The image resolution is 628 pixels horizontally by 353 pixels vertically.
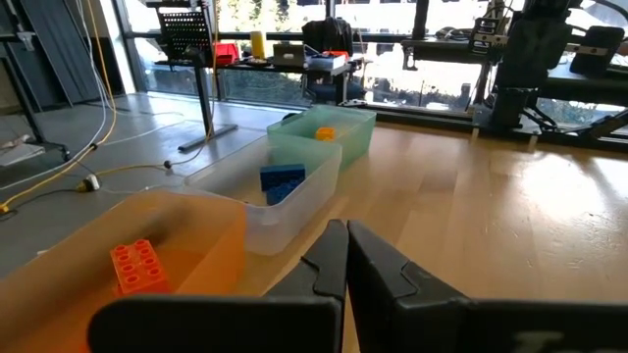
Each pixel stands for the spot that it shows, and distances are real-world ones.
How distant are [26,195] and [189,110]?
1.97 metres

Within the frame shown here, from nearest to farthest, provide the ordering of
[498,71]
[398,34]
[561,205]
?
[561,205] → [498,71] → [398,34]

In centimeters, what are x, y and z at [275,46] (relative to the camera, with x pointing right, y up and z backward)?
(-26.3, 85.0, -200.8)

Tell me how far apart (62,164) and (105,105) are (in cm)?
179.3

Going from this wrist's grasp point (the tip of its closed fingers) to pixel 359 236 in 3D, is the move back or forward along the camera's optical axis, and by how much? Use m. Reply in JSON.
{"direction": "back", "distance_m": 0.021}

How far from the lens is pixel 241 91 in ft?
12.41

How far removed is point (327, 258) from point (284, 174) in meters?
0.38

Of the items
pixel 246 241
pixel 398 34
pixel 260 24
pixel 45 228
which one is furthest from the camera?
pixel 260 24

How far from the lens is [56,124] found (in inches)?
135.30

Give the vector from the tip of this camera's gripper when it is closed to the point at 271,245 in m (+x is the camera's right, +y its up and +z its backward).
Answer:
(-0.058, -0.049, -0.223)

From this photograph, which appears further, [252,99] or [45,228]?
[252,99]

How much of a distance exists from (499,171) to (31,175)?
3.07 meters

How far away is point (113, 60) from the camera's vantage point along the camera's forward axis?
4058 millimetres

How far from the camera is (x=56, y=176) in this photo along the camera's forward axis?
2.35 meters

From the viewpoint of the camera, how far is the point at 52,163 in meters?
2.50

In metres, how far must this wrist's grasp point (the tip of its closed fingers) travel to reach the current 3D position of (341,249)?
0.03

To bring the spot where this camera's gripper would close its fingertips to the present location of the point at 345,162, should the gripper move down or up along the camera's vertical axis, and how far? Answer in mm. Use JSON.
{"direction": "up", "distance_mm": 49}

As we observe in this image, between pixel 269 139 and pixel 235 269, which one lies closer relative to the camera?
pixel 235 269

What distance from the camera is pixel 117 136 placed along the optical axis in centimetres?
305.0

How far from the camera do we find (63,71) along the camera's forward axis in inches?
143.36

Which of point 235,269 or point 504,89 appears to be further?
point 504,89

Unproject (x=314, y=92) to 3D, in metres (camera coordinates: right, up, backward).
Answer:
(-0.019, 0.768, -2.778)

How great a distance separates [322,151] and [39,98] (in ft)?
14.68

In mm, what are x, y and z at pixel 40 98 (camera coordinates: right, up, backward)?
(-3114, 925, -3544)

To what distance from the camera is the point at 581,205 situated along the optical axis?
41.4 centimetres

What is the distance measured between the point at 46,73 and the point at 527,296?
476.2 cm

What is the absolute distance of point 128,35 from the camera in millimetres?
4080
